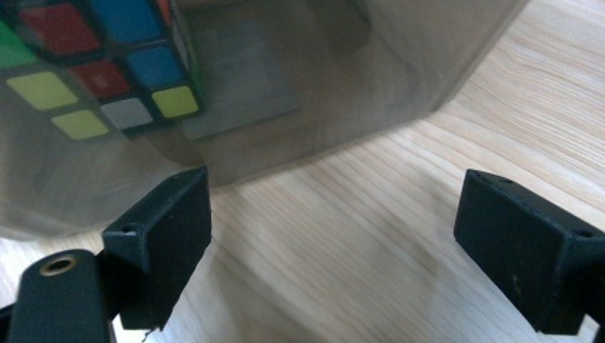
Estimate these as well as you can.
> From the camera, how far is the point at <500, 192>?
0.075 m
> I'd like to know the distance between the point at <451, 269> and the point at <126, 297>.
0.098 m
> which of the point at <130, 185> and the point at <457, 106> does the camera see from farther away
The point at <457, 106>
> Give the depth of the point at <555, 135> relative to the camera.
0.137 m
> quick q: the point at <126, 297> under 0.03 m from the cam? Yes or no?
No
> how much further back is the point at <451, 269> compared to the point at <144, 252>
0.047 m
